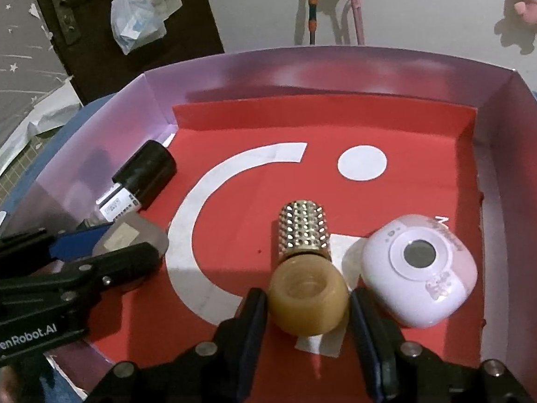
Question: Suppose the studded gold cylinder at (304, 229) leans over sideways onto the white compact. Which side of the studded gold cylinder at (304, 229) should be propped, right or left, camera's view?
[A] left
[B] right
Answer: [B]

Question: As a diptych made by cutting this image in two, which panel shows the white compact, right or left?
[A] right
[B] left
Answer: [A]

